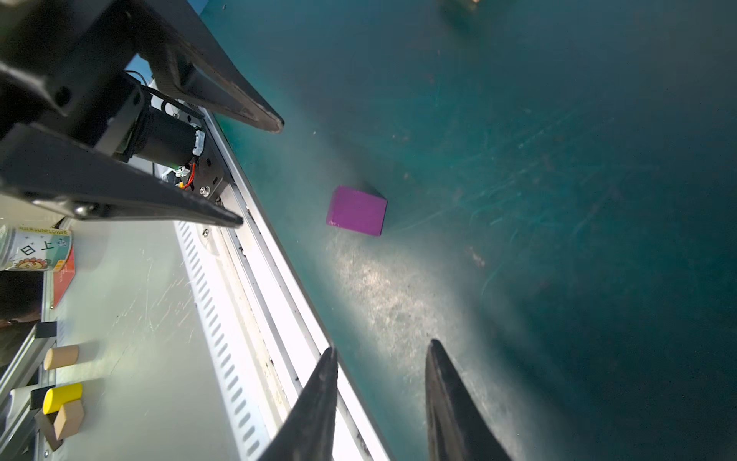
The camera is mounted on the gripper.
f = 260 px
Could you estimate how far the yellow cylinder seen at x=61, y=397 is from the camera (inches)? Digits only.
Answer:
14.9
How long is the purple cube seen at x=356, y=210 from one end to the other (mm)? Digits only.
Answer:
44
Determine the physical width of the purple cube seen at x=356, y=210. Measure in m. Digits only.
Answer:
0.029
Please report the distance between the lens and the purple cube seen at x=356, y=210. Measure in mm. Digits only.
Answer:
203
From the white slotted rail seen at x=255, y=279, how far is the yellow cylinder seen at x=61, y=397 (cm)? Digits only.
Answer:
39.3
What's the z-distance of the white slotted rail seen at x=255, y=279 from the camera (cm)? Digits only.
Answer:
27.1
